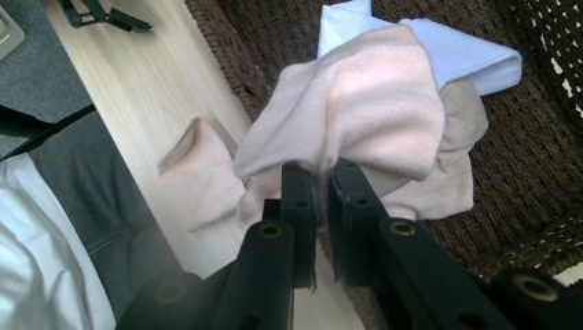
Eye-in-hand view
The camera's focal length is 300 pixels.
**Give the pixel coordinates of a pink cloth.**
(365, 109)

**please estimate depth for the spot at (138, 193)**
~46.0 cm

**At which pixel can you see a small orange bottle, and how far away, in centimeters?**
This image doesn't seem to have a small orange bottle in it.

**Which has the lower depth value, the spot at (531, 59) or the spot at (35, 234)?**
the spot at (531, 59)

